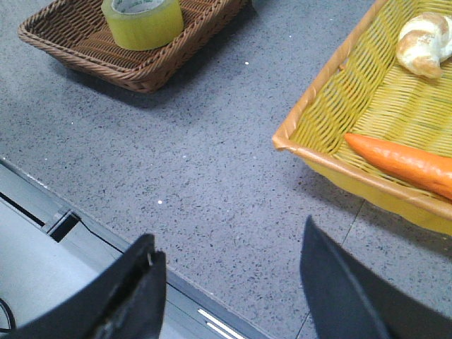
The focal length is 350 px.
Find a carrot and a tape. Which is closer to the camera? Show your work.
Carrot: at (402, 161), depth ≈ 30.9 cm
Tape: at (145, 25), depth ≈ 48.1 cm
Comparison: 30.9 < 48.1
Answer: carrot
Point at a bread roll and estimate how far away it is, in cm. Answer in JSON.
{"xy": [424, 44], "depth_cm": 39.4}
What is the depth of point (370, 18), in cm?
41.3
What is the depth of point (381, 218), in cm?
32.6
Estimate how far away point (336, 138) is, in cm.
35.6
